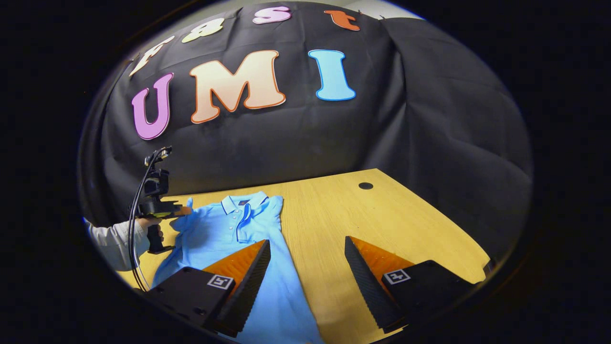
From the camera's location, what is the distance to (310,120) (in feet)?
1.73

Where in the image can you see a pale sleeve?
(112, 243)

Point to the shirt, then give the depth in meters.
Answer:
(219, 234), 0.320 meters

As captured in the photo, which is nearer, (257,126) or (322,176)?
(257,126)

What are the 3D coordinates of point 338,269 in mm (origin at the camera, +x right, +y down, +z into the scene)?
(59, 193, 224)

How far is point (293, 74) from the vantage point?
0.45 metres

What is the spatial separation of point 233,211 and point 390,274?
1.530 ft

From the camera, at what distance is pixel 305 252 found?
273 millimetres

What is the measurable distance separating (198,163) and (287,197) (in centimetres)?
39.2

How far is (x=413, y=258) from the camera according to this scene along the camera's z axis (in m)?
0.20

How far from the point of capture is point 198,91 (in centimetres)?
36.6

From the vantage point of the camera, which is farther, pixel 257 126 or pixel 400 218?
pixel 257 126

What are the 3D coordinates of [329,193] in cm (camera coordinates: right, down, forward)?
(7.6, 6.7, 49.2)

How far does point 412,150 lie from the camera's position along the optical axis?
670 mm

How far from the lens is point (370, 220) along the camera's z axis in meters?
0.34

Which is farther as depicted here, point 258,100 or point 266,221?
point 258,100

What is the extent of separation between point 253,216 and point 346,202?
273 mm

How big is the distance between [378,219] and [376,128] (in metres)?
0.47

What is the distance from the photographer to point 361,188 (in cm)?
49.5
